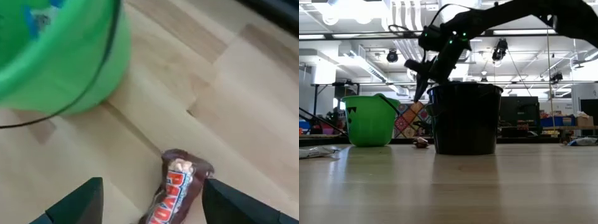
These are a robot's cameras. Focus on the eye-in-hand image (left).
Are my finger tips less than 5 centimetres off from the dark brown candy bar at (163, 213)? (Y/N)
N
